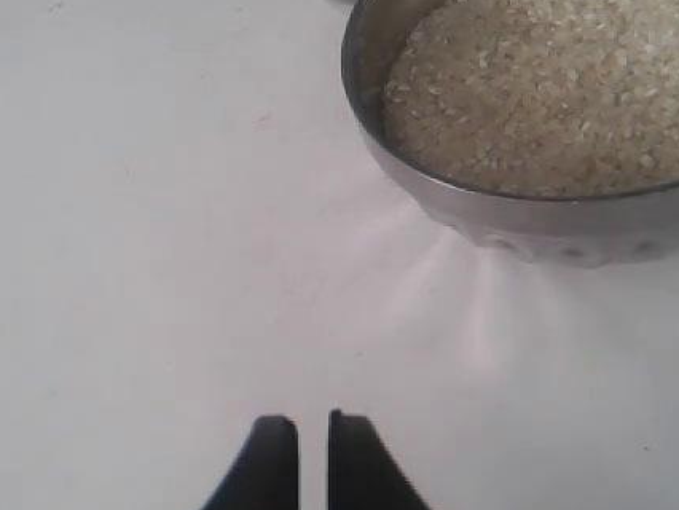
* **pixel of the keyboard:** Not found
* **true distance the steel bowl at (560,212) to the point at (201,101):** 26.6cm
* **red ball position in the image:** Red ball not visible
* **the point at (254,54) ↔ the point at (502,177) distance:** 21.0cm
